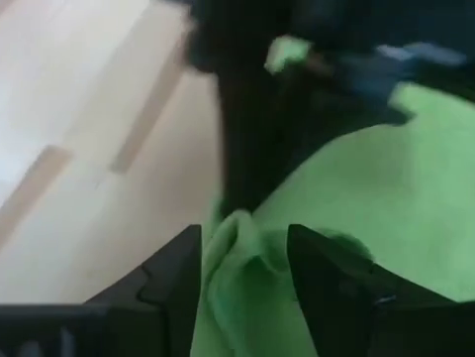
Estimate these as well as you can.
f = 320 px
1. Tell me the gap between the fingertips and the green towel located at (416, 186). A rough figure will do.
4 inches
